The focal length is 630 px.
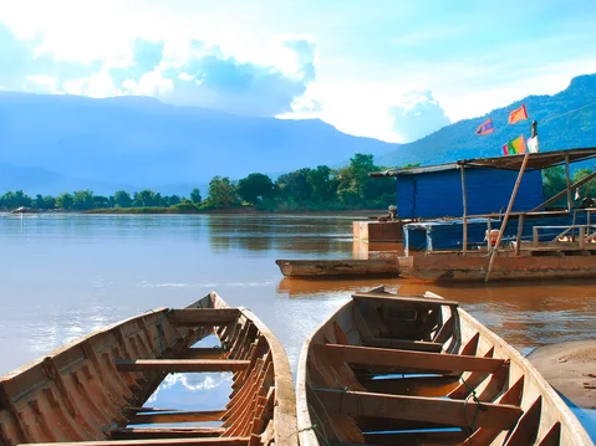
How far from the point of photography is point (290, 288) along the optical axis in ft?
57.0

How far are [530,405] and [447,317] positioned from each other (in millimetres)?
4277

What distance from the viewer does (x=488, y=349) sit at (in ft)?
22.8

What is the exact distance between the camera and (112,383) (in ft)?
21.8

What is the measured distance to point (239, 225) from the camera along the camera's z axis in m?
61.3

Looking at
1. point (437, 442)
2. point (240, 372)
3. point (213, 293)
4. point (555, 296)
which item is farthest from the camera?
point (555, 296)

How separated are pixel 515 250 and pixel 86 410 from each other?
13572 mm

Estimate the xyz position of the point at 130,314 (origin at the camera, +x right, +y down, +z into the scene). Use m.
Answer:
(-3.81, 2.09, 14.34)

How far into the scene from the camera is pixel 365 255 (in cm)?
2606

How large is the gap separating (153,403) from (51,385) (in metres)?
2.63

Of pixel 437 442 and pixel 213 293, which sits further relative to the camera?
pixel 213 293

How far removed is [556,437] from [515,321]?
27.2ft

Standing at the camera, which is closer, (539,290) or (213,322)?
(213,322)

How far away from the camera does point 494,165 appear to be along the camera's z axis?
17.5 metres

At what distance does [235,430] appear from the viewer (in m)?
5.40

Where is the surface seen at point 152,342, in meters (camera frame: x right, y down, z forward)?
(-1.92, 1.57, 8.32)

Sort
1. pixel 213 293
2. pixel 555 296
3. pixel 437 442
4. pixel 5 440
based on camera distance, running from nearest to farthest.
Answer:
pixel 5 440
pixel 437 442
pixel 213 293
pixel 555 296

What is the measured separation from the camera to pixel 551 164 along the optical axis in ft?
58.5

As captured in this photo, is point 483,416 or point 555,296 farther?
point 555,296

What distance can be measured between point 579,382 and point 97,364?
222 inches

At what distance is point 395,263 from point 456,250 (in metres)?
3.20

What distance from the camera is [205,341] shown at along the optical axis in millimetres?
11390

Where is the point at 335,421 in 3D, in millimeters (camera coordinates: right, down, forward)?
(312, 1658, 5254)
